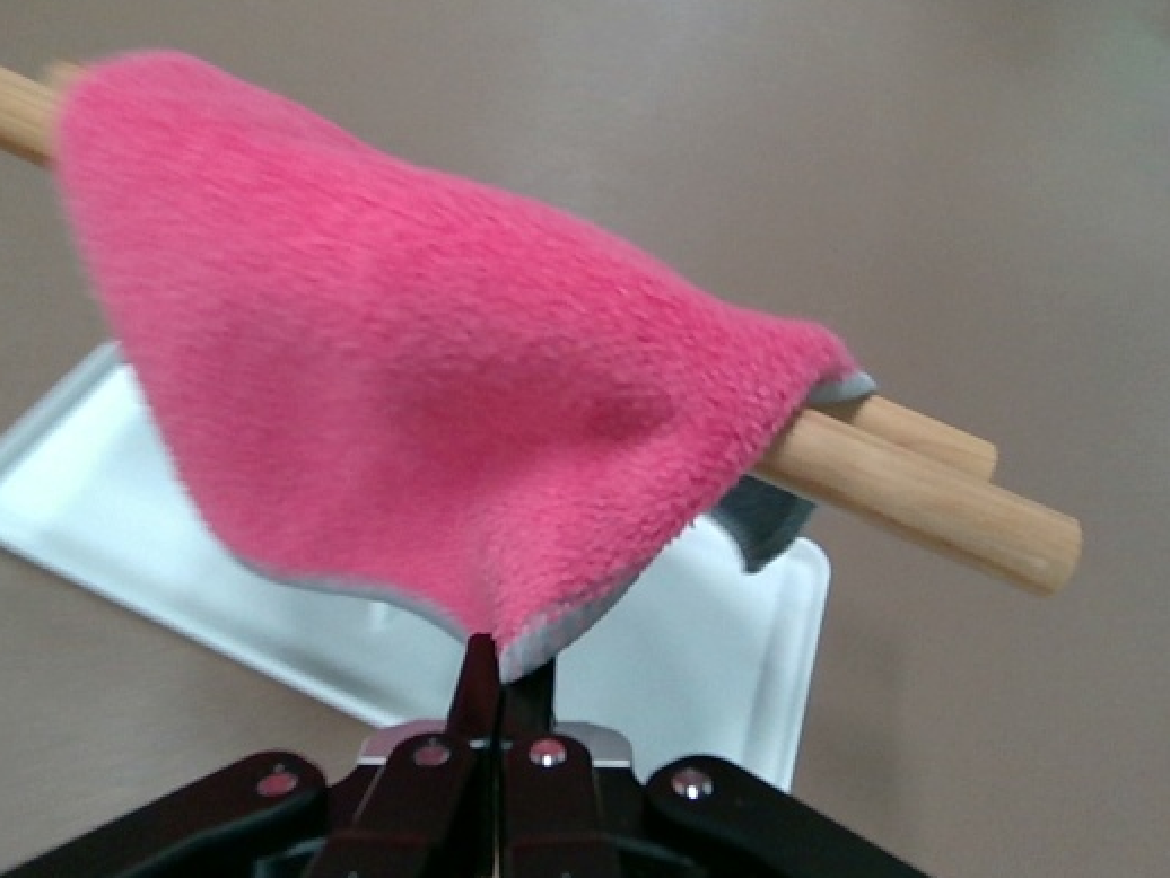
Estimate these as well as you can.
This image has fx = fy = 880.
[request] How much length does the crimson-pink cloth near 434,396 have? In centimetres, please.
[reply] About 11 cm
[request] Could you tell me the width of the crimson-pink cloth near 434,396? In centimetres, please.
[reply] About 8 cm
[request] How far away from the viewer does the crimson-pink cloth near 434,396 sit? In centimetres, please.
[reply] About 14 cm
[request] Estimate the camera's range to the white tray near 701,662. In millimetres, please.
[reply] About 253 mm
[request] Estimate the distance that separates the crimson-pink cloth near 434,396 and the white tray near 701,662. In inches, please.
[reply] About 6 in
